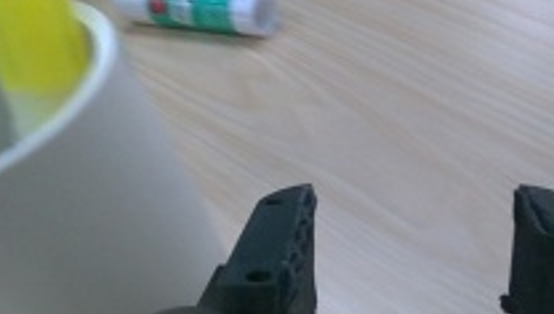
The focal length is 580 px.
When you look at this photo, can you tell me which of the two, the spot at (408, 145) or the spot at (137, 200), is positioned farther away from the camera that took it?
The spot at (408, 145)
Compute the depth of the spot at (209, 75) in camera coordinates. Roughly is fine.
317 millimeters
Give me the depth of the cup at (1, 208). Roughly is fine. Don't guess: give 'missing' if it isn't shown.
145 millimeters
